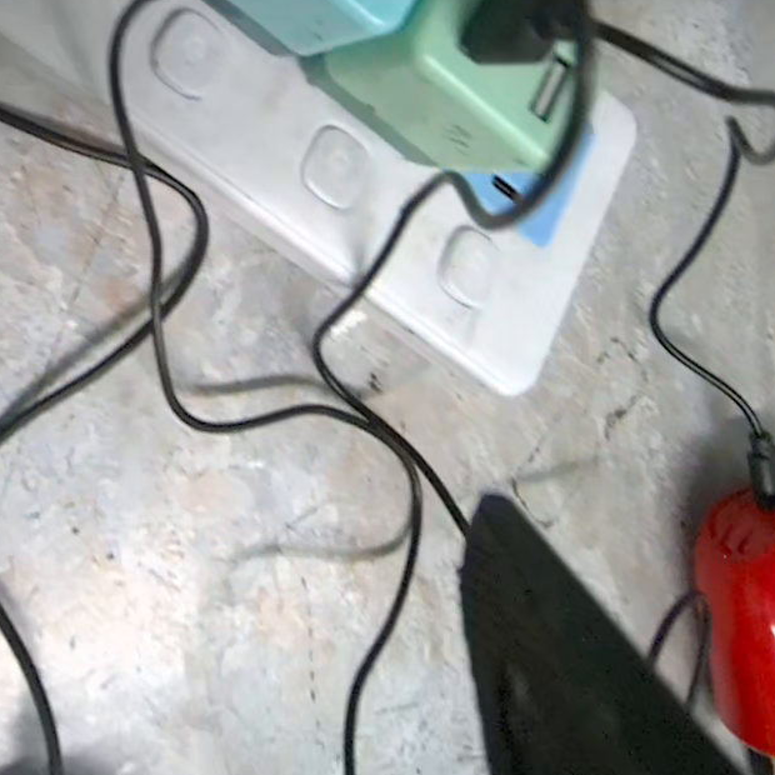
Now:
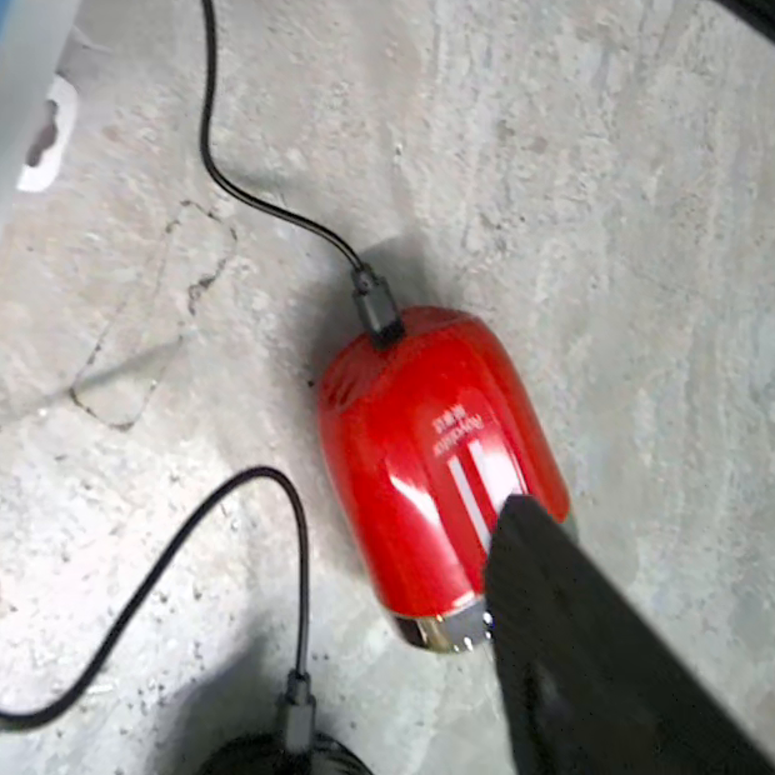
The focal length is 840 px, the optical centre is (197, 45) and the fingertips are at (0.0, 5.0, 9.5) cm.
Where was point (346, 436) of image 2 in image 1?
[736, 581]
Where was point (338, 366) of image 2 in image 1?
[721, 516]
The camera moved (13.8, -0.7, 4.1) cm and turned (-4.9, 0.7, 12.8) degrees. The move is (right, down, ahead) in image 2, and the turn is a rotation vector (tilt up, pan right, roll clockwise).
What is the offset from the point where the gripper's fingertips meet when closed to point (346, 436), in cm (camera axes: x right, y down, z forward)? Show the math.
In image 1: (736, 581)
Lens distortion: small
With the camera's turn undone = (736, 581) rotated by (4.9, -0.7, -12.8) degrees = (791, 360)
Shift in x = 791 − 346 = 445 px
Pixels from centre = 791 − 197 = 594 px
Depth = (focal length × move right − pixels from centre × move ahead) / shift = (840 × 13.8 − 594 × 4.1) / 445 = (11592 − 2435.4) / 445 = 9156.6 / 445 = 20.6 cm
Right of the camera ≈ 3.7 cm
Down from the camera ≈ 9.0 cm
From the fingertips = (right, down, depth) − fingertips = (3.7, 9.0, 20.6) − (0.0, 5.0, 9.5) = (3.7, 4.0, 11.1) cm
Would closing now pinch that exact spot? no
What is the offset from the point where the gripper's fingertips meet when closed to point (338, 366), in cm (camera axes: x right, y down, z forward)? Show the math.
In image 1: (721, 516)
Lens distortion: small
With the camera's turn undone = (721, 516) rotated by (4.9, -0.7, -12.8) degrees = (767, 304)
Shift in x = 767 − 338 = 429 px
Pixels from centre = 767 − 197 = 570 px
Depth = (focal length × move right − pixels from centre × move ahead) / shift = (840 × 13.8 − 570 × 4.1) / 429 = (11592 − 2337) / 429 = 9255 / 429 = 21.6 cm
Right of the camera ≈ 3.6 cm
Down from the camera ≈ 7.7 cm
From the fingertips = (right, down, depth) − fingertips = (3.6, 7.7, 21.6) − (0.0, 5.0, 9.5) = (3.6, 2.7, 12.1) cm
Would closing now pinch that exact spot? no
